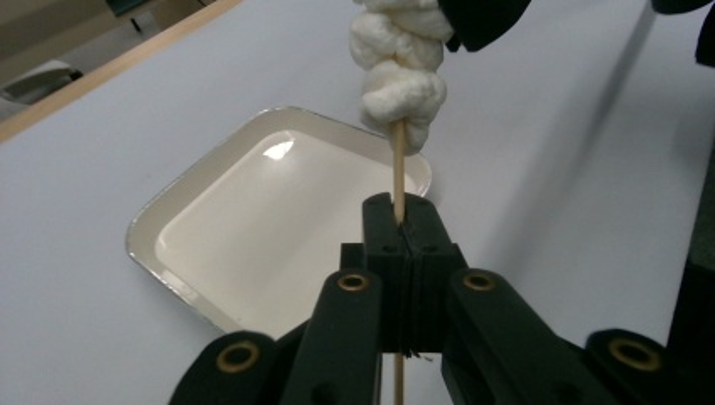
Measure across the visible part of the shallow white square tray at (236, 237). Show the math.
Physical size ≈ 15.2 cm
Edge pixels: (194, 308), (322, 117)
Size in the image = √((322 - 194)² + (308 - 117)²) = 230 px
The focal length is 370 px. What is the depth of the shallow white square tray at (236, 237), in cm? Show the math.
Depth = focal length · physical size / size in the image = 370 · 15.2 / 230 = 24.5 cm
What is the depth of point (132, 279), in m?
0.223
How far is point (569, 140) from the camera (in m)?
0.243
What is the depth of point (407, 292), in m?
0.079
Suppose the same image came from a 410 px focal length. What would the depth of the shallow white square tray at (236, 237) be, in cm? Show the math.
Depth = focal length · physical size / size in the image = 410 · 15.2 / 230 = 27.1 cm
